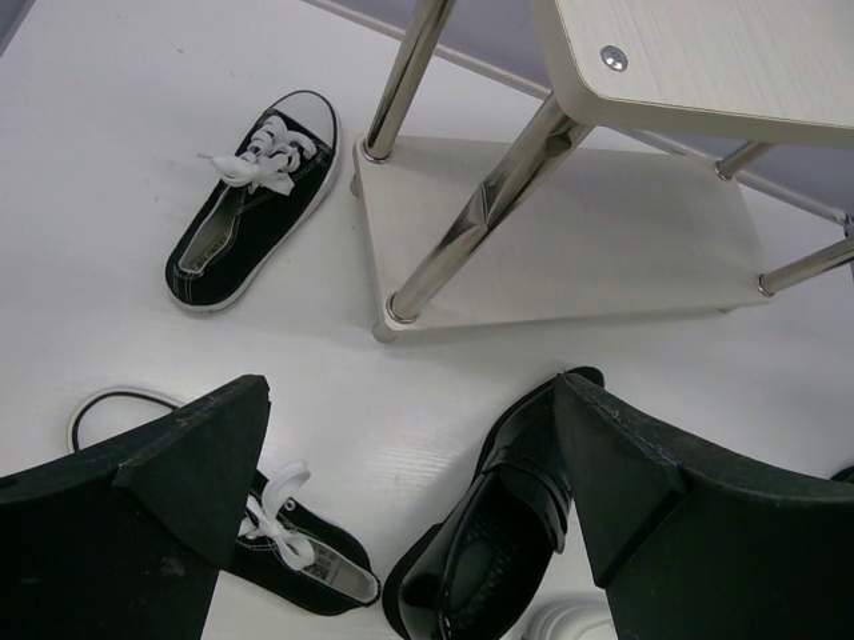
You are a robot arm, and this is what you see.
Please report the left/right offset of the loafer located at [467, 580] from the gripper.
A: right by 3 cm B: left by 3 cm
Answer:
A
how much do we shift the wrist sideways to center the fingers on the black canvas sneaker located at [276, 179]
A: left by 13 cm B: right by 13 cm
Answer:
A
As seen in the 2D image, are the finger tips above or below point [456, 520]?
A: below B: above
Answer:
B
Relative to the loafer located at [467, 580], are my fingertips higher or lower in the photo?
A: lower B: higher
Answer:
B
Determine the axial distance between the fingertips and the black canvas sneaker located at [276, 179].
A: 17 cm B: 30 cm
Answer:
B
